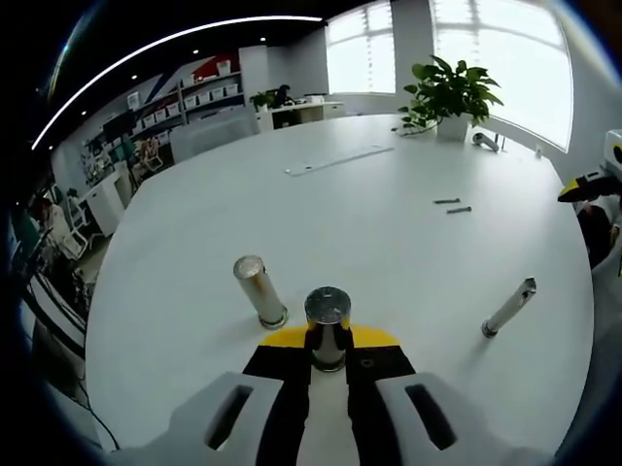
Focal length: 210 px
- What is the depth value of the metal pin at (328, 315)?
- Roughly 0.083 m from the viewpoint.
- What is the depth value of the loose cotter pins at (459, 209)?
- Roughly 0.259 m from the viewpoint.
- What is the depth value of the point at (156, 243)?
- Roughly 0.249 m from the viewpoint.
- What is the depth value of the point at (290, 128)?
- Roughly 0.841 m from the viewpoint.
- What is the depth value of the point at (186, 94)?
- Roughly 2.880 m from the viewpoint.
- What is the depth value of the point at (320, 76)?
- Roughly 3.306 m from the viewpoint.
